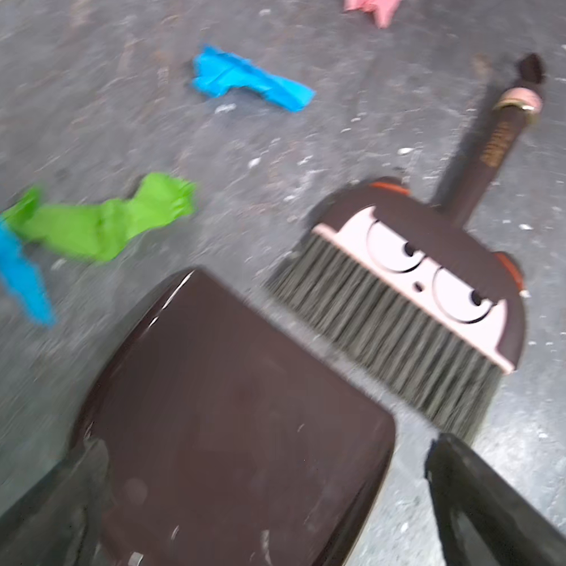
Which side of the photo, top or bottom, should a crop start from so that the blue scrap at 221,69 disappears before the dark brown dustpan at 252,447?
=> top
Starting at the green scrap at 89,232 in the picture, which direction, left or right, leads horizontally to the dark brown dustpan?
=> right
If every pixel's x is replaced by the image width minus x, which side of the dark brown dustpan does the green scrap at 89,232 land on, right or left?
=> right
